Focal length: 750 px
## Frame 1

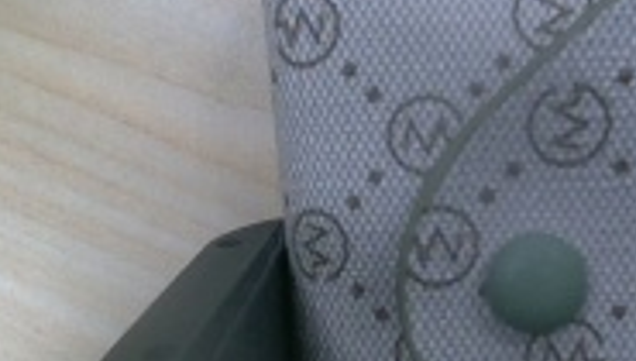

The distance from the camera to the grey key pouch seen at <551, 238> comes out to 72 mm.
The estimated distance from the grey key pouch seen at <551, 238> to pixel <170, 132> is 60 mm.
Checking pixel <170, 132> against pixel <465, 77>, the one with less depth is pixel <465, 77>.
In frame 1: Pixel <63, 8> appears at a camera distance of 114 mm.
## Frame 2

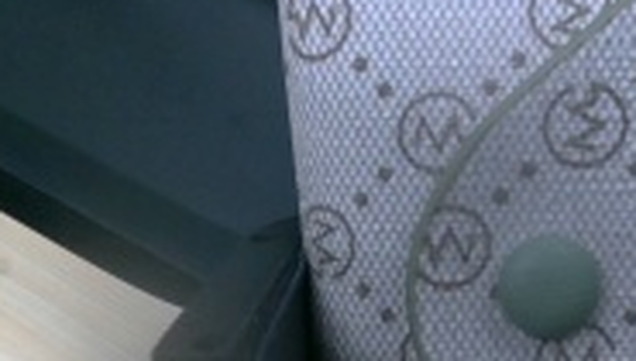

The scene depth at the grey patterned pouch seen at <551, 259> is 72 mm.
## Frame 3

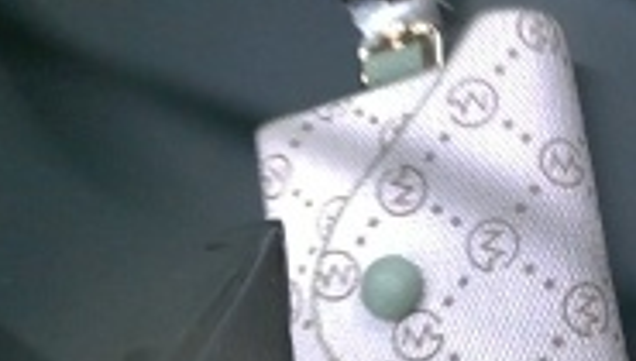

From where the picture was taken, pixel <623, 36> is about 138 mm away.
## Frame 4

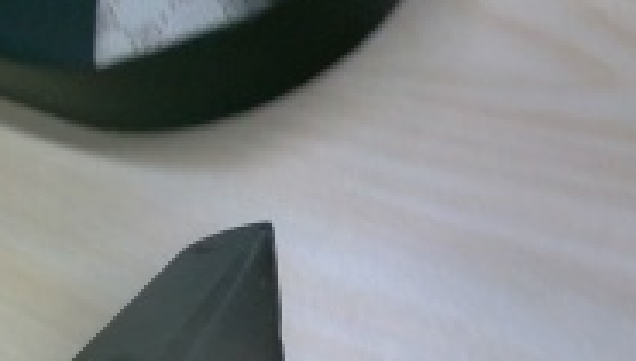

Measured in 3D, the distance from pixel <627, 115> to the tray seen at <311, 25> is 83 mm.
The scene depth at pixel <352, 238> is 182 mm.
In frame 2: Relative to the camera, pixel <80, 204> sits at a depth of 254 mm.
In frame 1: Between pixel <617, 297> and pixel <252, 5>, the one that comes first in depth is pixel <617, 297>.
